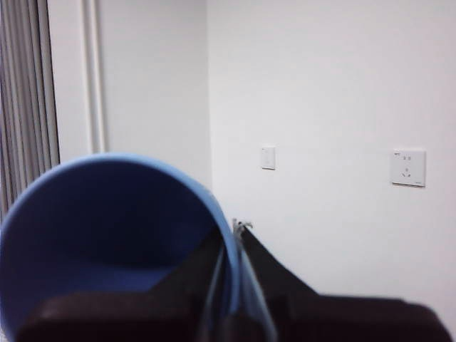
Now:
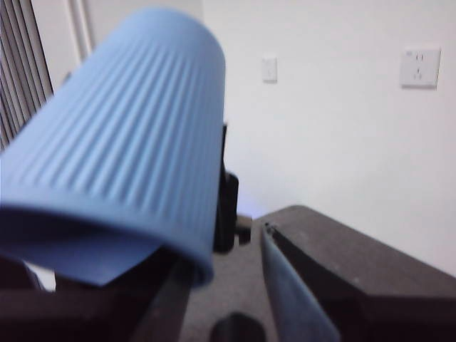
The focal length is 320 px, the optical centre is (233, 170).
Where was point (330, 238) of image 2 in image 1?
hidden
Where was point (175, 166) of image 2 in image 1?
moved
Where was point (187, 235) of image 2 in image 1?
moved
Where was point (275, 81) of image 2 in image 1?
[273, 169]
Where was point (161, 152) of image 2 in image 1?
moved
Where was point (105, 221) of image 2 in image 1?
moved
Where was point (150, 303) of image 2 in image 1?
on the gripper
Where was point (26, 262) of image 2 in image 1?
moved
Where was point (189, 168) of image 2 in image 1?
moved
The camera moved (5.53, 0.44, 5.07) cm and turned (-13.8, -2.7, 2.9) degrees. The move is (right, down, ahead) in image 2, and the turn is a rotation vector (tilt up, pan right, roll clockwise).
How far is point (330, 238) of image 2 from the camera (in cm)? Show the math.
Match in image 1: hidden, so can't triangulate
Estimated depth ≈ 92.5 cm
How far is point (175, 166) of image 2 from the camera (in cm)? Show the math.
Match in image 1: it moved, so can't triangulate
Estimated depth ≈ 8.2 cm
